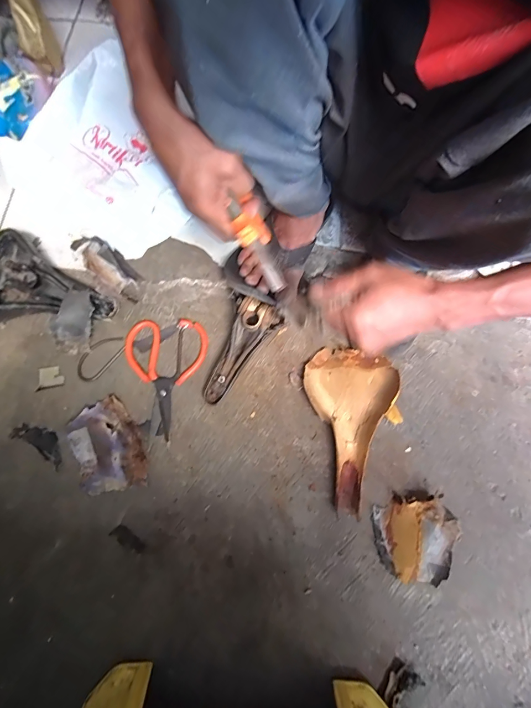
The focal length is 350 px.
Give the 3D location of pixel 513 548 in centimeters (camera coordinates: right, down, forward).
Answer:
(34.6, 27.3, 48.3)

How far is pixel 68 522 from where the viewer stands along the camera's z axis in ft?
1.565

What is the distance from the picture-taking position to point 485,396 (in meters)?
0.541

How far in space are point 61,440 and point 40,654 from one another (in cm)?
25.9

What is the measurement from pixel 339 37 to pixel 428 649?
668mm

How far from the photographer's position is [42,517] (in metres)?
0.478

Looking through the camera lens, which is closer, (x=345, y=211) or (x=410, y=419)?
(x=410, y=419)

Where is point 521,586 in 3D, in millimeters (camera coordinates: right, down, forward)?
(351, 318, 474)

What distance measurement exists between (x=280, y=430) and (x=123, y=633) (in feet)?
1.079

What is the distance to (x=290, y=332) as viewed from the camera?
1.864 feet

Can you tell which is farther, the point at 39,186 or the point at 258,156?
the point at 39,186

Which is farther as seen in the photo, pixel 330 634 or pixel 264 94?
pixel 330 634

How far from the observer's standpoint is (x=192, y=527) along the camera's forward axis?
483 mm

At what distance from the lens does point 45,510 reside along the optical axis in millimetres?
480

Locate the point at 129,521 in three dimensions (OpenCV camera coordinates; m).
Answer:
(-0.189, 0.233, 0.481)

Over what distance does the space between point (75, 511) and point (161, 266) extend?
396 mm

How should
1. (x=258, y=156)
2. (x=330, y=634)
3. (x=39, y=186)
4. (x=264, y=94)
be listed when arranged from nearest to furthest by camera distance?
(x=264, y=94), (x=258, y=156), (x=330, y=634), (x=39, y=186)

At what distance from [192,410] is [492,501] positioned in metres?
0.458

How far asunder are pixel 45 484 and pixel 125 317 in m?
0.270

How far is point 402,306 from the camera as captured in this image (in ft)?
1.089

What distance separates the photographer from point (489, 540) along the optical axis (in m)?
0.487

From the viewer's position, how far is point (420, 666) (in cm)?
44.4

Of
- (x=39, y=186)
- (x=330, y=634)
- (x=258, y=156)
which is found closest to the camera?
(x=258, y=156)
